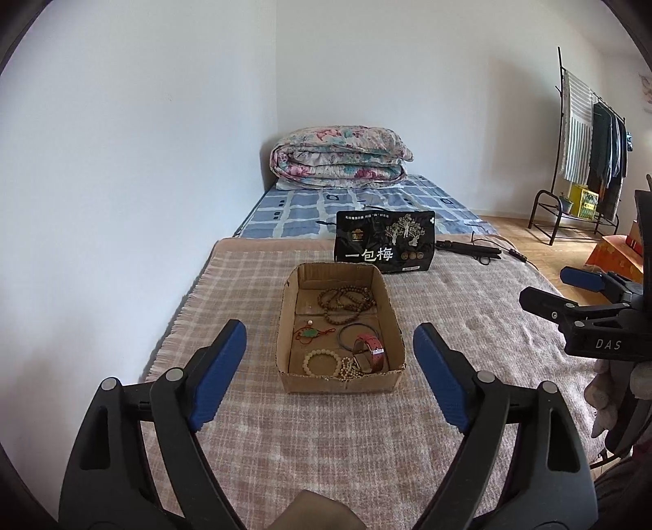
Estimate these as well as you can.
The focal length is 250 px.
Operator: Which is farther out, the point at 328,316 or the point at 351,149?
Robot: The point at 351,149
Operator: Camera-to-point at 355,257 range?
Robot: Roughly 56.0 centimeters
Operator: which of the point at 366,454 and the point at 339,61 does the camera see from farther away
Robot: The point at 339,61
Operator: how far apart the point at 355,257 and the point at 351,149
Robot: Roughly 82.4 centimeters
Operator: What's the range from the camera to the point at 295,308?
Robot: Roughly 47.5 centimeters
